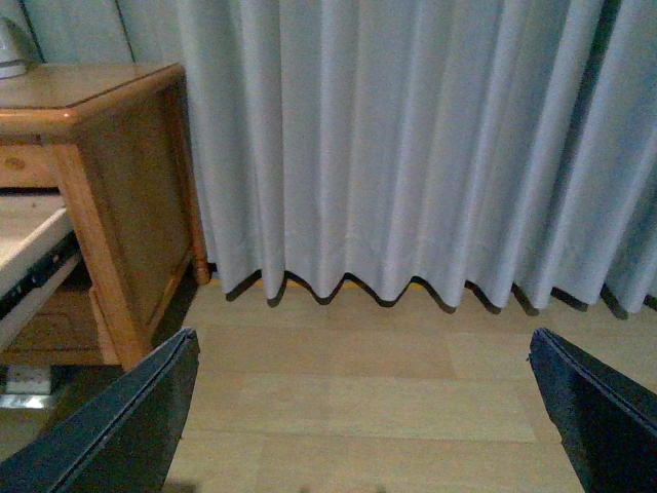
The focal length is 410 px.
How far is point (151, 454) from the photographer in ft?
0.260

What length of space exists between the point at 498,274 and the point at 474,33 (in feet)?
1.606

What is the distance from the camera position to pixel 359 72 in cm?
71.7

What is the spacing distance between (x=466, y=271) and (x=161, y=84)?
740mm

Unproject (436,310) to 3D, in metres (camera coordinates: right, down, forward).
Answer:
(0.245, 0.135, 0.928)

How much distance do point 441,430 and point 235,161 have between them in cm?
62.5

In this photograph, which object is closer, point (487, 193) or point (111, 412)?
point (111, 412)

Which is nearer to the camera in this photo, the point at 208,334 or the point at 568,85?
the point at 568,85

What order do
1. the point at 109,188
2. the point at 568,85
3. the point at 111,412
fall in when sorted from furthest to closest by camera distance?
1. the point at 568,85
2. the point at 109,188
3. the point at 111,412

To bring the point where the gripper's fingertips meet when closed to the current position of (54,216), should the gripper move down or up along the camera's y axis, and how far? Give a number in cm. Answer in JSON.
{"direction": "up", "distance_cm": 6.6}

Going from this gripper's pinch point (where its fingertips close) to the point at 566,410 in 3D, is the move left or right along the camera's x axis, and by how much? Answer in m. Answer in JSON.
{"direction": "right", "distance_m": 0.043}

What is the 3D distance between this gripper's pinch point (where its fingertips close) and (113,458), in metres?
0.056

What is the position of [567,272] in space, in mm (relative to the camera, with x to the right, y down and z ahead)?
(580, 52, 988)

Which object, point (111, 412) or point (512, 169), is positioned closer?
point (111, 412)

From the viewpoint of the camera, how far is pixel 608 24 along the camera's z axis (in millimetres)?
645

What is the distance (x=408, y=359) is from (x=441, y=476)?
9.07 inches

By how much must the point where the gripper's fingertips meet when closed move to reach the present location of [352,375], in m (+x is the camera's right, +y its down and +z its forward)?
(0.038, 0.215, 0.682)

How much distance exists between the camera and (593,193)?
0.838 m

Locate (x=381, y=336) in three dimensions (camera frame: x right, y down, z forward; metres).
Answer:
(0.111, 0.180, 0.864)

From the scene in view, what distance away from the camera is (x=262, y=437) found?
671mm

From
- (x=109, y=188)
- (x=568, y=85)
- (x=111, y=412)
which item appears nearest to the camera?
(x=111, y=412)

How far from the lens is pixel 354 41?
0.673m

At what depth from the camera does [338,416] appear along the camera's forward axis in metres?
0.707

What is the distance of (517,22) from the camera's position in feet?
2.078

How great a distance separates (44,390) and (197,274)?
0.384m

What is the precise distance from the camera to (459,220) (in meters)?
0.809

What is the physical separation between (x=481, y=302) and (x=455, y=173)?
330mm
